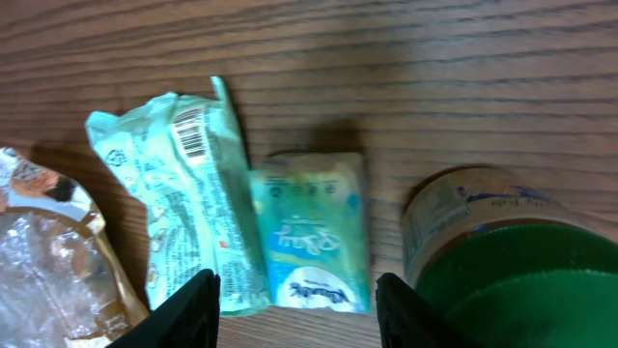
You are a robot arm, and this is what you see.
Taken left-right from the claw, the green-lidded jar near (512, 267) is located 51 millimeters to the right.
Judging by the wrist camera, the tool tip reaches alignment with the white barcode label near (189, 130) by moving up.
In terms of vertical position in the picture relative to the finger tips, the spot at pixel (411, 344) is further down.
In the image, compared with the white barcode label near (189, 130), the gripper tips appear lower.
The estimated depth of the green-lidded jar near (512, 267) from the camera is 76 millimeters.
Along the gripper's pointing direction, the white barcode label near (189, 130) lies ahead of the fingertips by 67 millimeters.
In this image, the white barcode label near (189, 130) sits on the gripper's left.
